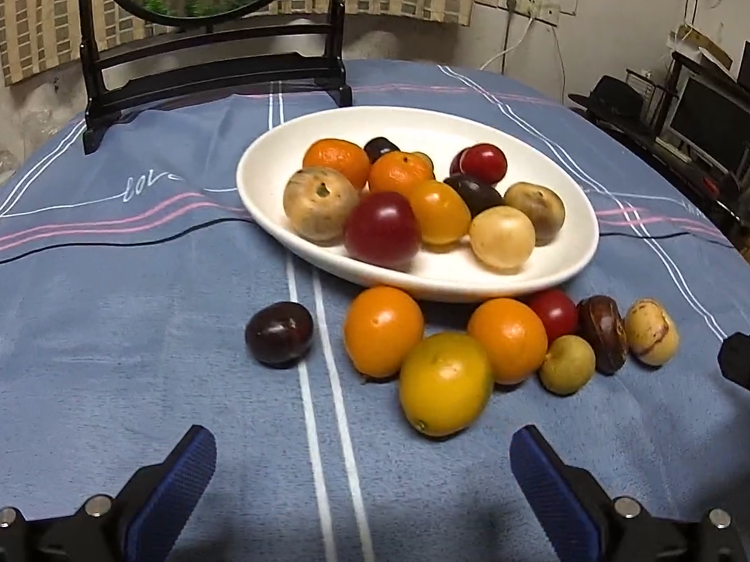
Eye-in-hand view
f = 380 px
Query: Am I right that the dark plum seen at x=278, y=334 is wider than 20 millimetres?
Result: Yes
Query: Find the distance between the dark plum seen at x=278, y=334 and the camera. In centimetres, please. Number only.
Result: 15.7
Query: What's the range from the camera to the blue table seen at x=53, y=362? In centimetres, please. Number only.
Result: 15.3
